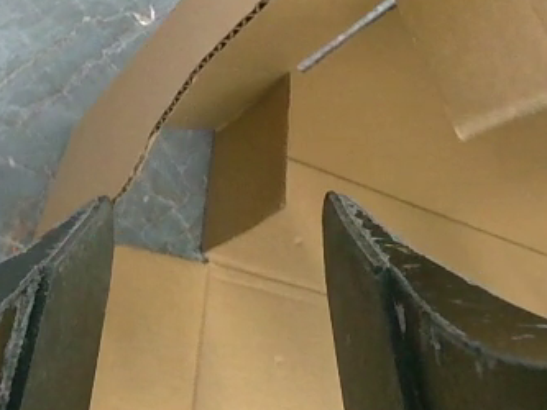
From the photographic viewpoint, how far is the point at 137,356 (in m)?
0.231

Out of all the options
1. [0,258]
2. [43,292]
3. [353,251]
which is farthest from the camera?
[0,258]

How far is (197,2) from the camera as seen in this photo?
0.166m

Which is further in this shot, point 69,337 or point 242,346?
point 242,346

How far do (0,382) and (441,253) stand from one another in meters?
0.276

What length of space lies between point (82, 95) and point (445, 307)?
0.641ft

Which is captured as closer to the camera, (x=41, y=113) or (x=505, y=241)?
(x=41, y=113)

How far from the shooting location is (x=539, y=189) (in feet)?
0.961

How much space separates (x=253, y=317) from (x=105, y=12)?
14.2cm

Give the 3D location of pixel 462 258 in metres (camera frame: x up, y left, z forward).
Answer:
(-0.026, -0.094, 0.334)

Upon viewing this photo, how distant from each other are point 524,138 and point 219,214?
0.401 feet

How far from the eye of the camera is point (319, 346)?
27.8cm

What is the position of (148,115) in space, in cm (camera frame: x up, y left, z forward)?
(2.3, 3.2, 16.4)

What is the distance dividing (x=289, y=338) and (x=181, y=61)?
14.7 cm

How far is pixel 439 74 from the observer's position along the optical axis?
0.579ft

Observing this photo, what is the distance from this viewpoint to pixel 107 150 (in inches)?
7.30

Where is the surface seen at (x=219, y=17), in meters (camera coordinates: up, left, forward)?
(0.044, 0.013, 0.146)

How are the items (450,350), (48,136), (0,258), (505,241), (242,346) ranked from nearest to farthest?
(450,350), (0,258), (48,136), (242,346), (505,241)

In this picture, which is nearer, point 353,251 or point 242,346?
point 353,251

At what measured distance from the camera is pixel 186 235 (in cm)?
25.7

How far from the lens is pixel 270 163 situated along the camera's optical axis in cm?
23.2

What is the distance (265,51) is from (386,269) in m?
0.131

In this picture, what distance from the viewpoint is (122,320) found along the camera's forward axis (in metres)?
0.231
